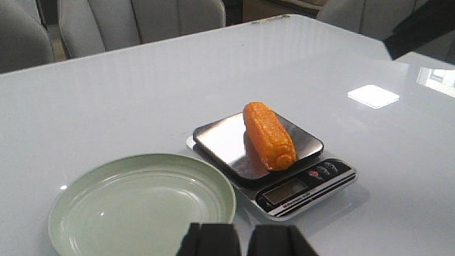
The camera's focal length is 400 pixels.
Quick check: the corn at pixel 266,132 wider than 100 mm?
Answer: No
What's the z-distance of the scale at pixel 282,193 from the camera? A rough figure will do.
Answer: 463 mm
